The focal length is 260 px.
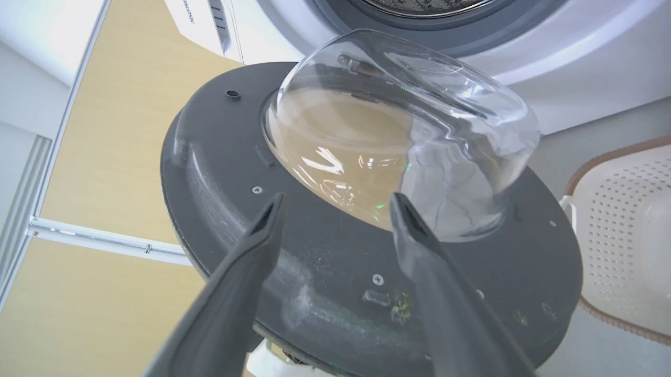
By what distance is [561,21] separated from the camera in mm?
314

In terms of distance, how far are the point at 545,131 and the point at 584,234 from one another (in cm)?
25.4

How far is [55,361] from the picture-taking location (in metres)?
0.747

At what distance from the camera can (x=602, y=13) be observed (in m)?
0.285

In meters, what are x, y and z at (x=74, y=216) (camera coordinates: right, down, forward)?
(-0.814, 0.099, 0.779)

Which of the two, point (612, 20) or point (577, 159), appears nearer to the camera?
point (612, 20)

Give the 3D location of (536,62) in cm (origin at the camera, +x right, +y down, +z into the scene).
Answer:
(31.0, -18.9, 38.4)

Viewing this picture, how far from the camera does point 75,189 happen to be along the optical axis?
0.780 metres

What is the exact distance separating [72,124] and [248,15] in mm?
791

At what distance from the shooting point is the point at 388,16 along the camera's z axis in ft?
1.567

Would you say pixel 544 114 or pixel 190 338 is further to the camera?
pixel 544 114

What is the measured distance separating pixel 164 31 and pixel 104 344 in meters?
1.029

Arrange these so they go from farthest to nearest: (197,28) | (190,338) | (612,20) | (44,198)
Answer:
(44,198) → (197,28) → (612,20) → (190,338)

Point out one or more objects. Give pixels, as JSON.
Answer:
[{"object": "glass bowl", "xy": [399, 131]}]

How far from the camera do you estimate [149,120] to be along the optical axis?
823 mm

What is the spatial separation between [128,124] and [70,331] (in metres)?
0.682

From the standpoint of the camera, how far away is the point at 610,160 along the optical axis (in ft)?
1.182

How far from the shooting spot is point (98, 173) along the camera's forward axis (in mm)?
796
